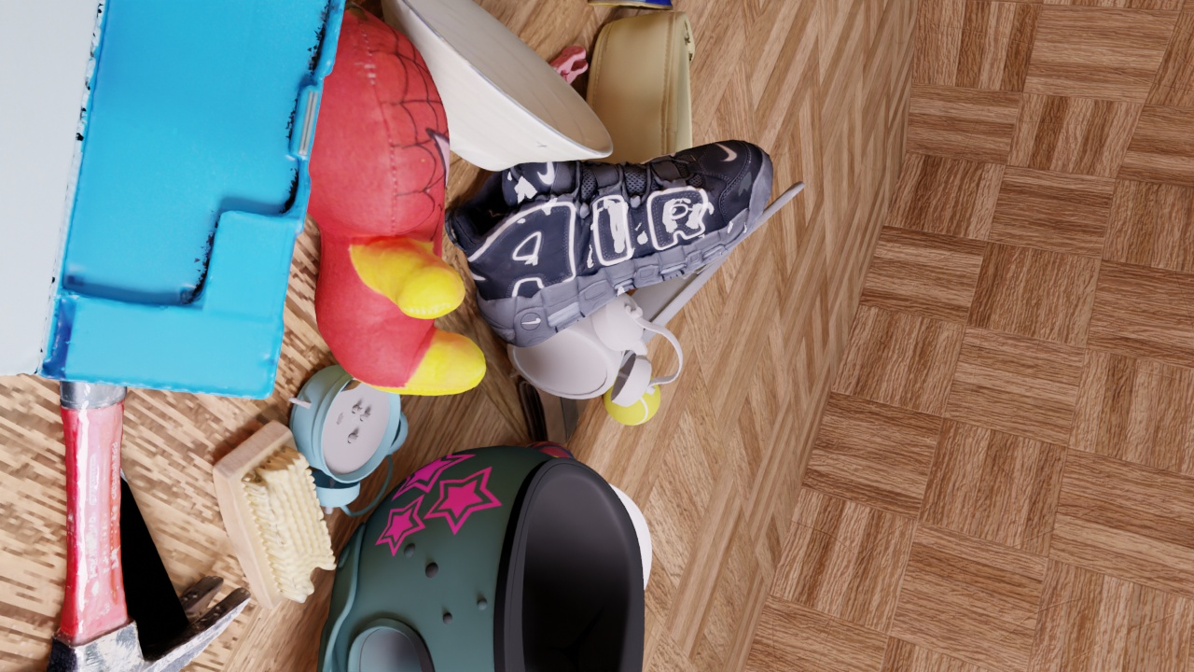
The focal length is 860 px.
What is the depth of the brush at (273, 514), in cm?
51.3
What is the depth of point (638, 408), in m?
0.941
